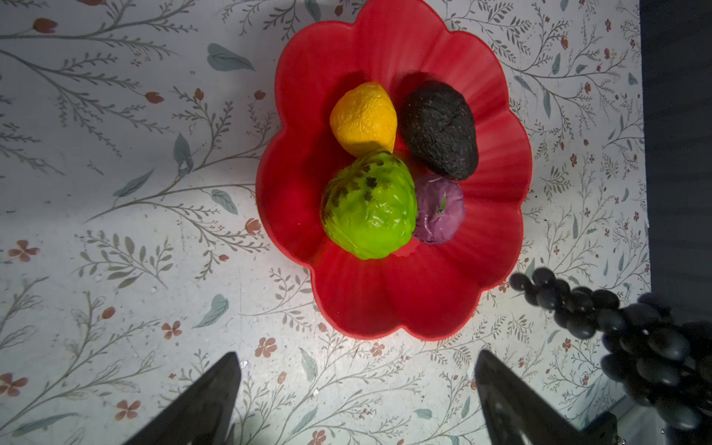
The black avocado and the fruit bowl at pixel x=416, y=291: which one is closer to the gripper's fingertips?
fruit bowl

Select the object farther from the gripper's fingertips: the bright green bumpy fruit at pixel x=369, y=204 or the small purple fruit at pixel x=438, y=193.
small purple fruit

